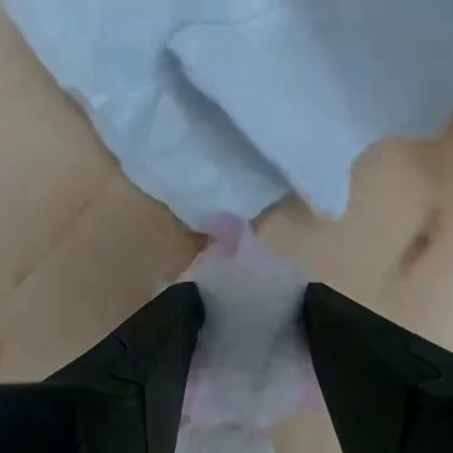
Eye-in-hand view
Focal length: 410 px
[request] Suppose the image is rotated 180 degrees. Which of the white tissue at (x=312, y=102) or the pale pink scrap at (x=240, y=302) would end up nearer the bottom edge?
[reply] the white tissue
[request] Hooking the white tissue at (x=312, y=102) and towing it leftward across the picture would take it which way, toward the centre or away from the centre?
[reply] toward the centre
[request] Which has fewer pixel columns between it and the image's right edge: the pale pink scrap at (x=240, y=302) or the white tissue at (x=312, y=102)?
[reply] the white tissue
